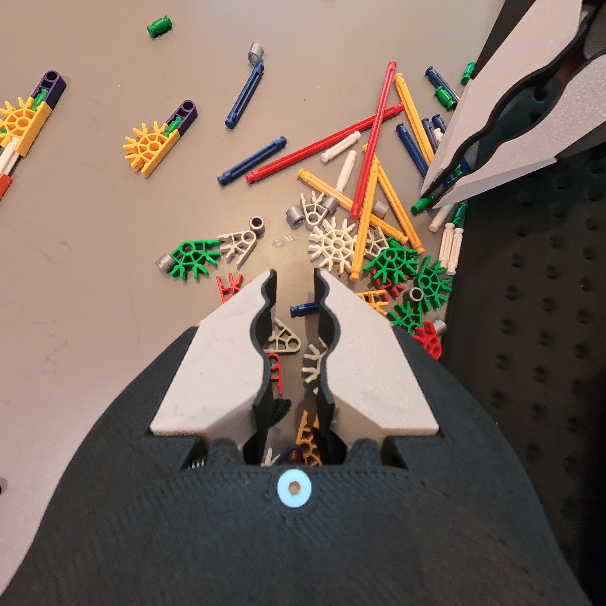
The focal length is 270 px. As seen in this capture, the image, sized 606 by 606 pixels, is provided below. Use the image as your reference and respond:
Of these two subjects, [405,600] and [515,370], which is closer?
[405,600]

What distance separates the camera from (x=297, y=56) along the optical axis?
20.3 cm

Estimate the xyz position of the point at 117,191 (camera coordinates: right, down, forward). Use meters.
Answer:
(-0.119, -0.072, 0.170)

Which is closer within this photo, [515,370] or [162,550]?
[162,550]

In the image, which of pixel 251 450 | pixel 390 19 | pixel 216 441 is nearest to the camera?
pixel 216 441

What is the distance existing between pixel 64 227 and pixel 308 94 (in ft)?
0.619

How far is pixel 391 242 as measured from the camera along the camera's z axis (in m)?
0.181

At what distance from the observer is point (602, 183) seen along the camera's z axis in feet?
0.622

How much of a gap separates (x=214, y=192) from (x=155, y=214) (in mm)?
40

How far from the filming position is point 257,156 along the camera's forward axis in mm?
181

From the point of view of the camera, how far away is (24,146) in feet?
0.536

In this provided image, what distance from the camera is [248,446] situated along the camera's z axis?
0.151 meters

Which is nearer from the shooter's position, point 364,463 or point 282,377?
point 364,463

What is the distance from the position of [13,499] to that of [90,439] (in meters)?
0.145

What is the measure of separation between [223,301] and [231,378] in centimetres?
9.4

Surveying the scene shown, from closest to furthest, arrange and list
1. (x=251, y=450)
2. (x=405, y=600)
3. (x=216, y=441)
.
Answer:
1. (x=405, y=600)
2. (x=216, y=441)
3. (x=251, y=450)

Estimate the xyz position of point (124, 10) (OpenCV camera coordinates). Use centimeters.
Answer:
(-13.1, -21.3, 19.2)

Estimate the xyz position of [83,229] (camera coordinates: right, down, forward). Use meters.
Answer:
(-0.136, -0.046, 0.163)

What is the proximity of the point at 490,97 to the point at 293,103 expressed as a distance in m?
0.124

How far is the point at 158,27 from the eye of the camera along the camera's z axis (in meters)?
0.187

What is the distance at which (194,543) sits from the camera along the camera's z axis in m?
0.043

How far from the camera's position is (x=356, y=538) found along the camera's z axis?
44 mm

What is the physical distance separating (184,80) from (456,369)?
26.5 centimetres
